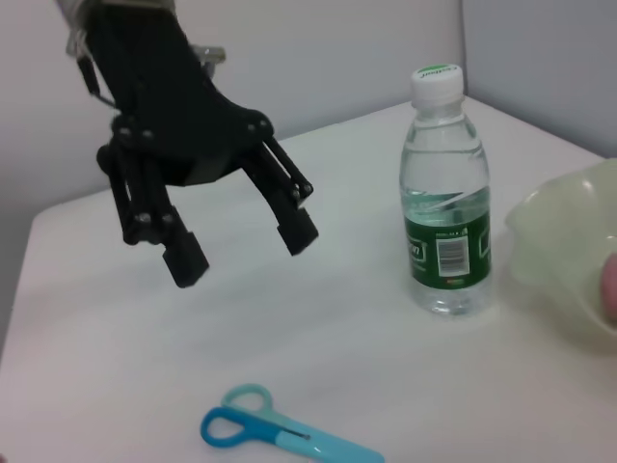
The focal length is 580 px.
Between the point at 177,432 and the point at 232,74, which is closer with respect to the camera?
the point at 177,432

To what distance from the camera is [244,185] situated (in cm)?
70.6

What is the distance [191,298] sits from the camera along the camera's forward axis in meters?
0.519

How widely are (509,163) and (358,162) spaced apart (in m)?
0.174

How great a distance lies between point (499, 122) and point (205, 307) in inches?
17.59

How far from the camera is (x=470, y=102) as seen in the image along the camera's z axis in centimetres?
80.6

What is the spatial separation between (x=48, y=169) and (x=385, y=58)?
1.557 ft

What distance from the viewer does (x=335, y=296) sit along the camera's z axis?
48.4 centimetres

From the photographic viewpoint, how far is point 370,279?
0.497 meters

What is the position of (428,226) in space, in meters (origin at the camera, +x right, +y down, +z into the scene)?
(0.077, -0.005, 0.399)

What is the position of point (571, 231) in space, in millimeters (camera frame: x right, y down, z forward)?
(200, -1, 461)

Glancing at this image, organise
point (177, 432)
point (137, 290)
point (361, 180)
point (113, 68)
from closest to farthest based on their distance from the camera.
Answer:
1. point (113, 68)
2. point (177, 432)
3. point (137, 290)
4. point (361, 180)

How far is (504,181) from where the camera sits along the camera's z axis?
60.0cm

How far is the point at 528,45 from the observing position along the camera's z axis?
27.39 inches

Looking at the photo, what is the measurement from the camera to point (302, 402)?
1.281 ft

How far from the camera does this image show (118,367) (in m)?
0.455

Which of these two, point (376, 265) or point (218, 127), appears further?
point (376, 265)

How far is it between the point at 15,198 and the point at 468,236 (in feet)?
1.976

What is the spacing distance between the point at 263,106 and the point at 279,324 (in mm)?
425

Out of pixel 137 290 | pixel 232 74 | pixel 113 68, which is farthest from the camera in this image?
pixel 232 74

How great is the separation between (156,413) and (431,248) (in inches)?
8.72

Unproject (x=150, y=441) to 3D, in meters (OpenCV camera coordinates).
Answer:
(-0.108, 0.136, 0.385)

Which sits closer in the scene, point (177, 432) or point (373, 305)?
point (177, 432)
